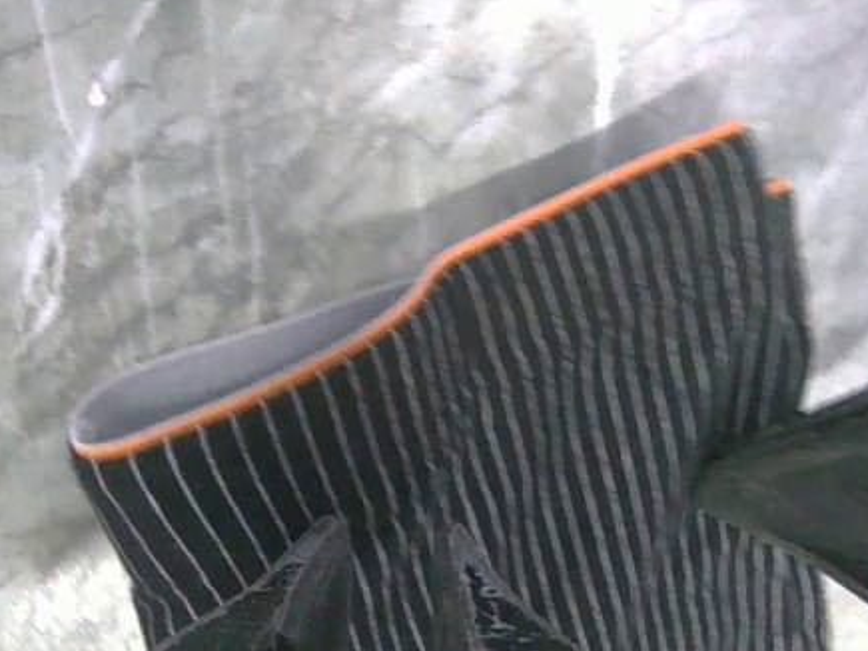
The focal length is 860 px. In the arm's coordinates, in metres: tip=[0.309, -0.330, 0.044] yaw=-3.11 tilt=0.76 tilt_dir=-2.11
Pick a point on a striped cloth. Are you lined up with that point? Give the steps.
Striped cloth: pixel (587, 348)
Spot straight below the gripper: (340, 493)
Gap right in the picture ≈ 0.056 m
Gap up in the picture ≈ 0.025 m
Picture right, in the arm's axes = (cos(yaw), sin(yaw)) = (cos(-3.11), sin(-3.11)) = (-1.000, -0.032)
Picture up, in the arm's axes = (-sin(yaw), cos(yaw)) = (0.032, -1.000)
Move = gap right × picture right + gap up × picture up = 0.056 × (-1.000, -0.032) + 0.025 × (0.032, -1.000) = (-0.055, -0.027) m
Target = tip + move = (0.309, -0.330) + (-0.055, -0.027) = (0.254, -0.357) m
Length of the move = √((-0.055)² + (-0.027)²) = 0.061 m
Lined up (within 0.02 m)? 0.061 ≥ 0.02, so no
